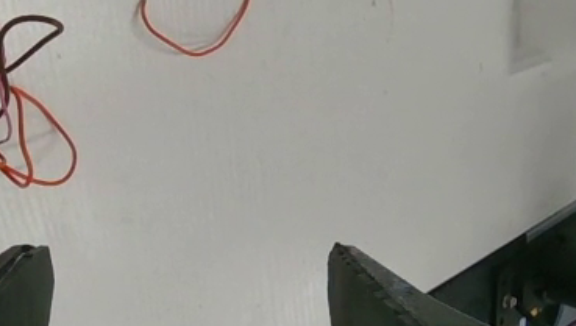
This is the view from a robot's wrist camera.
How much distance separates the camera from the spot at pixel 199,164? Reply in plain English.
That's 35.9 centimeters.
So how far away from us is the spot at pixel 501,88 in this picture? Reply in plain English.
56.4 centimeters or so.
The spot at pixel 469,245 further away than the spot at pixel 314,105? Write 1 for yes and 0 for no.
1
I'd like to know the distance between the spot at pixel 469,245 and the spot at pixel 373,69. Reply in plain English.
Estimated: 20.9 centimeters.
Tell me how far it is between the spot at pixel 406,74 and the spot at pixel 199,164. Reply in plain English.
About 18.0 centimeters apart.
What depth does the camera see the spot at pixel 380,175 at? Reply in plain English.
That's 47.4 centimeters.
